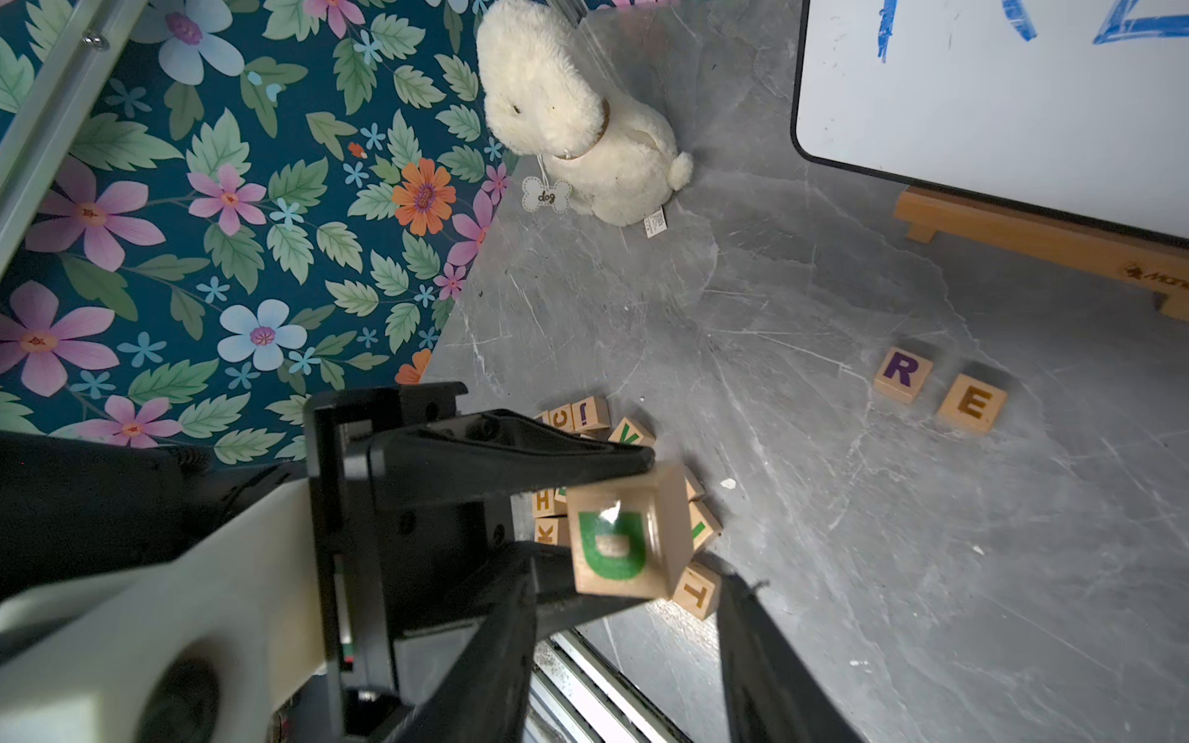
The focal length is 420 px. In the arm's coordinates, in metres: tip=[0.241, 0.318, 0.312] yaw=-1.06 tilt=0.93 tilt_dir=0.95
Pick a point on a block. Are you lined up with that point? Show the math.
Block: pixel (629, 514)
Spot straight below the gripper: (649, 590)
Gap right in the image ≈ -0.003 m
Gap up in the image ≈ 0.018 m
Image right, in the arm's axes = (cos(yaw), sin(yaw)) = (cos(-1.06), sin(-1.06)) = (0.489, -0.872)
Image up, in the arm's axes = (-sin(yaw), cos(yaw)) = (0.872, 0.489)
Move = gap right × image right + gap up × image up = -0.003 × (0.489, -0.872) + 0.018 × (0.872, 0.489) = (0.014, 0.011) m
New position = tip + move = (0.241, 0.318) + (0.014, 0.011) = (0.255, 0.329) m
Distance to move = √(0.014² + 0.011²) = 0.018 m
Lined up (within 0.02 m)? 0.018 < 0.02, so yes
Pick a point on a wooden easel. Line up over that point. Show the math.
Wooden easel: pixel (997, 230)
Spot straight below the gripper: (649, 590)
Gap right in the image ≈ 0.161 m
Gap up in the image ≈ 0.193 m
Image right, in the arm's axes = (cos(yaw), sin(yaw)) = (cos(-1.06), sin(-1.06)) = (0.489, -0.872)
Image up, in the arm's axes = (-sin(yaw), cos(yaw)) = (0.872, 0.489)
Move = gap right × image right + gap up × image up = 0.161 × (0.489, -0.872) + 0.193 × (0.872, 0.489) = (0.247, -0.046) m
New position = tip + move = (0.241, 0.318) + (0.247, -0.046) = (0.488, 0.272) m
Distance to move = √(0.247² + (-0.046)²) = 0.251 m
Lined up before the move (within 0.02 m)? 0.251 ≥ 0.02, so no
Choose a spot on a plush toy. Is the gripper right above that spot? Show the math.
Plush toy: pixel (559, 114)
Spot straight below the gripper: (649, 590)
Gap right in the image ≈ -0.108 m
Gap up in the image ≈ 0.300 m
Image right, in the arm's axes = (cos(yaw), sin(yaw)) = (cos(-1.06), sin(-1.06)) = (0.489, -0.872)
Image up, in the arm's axes = (-sin(yaw), cos(yaw)) = (0.872, 0.489)
Move = gap right × image right + gap up × image up = -0.108 × (0.489, -0.872) + 0.300 × (0.872, 0.489) = (0.209, 0.241) m
New position = tip + move = (0.241, 0.318) + (0.209, 0.241) = (0.450, 0.559) m
Distance to move = √(0.209² + 0.241²) = 0.319 m
Lined up (within 0.02 m)? 0.319 ≥ 0.02, so no
